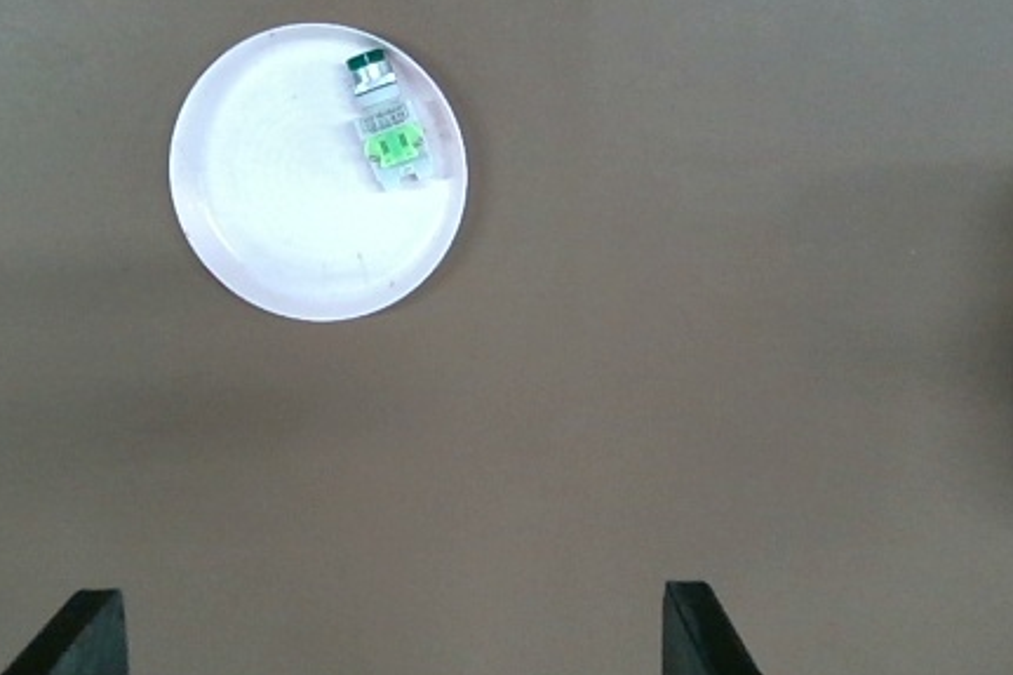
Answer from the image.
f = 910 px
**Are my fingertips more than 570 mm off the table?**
No.

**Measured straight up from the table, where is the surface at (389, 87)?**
Around 20 mm.

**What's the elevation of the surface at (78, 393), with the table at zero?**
Around 0 mm.

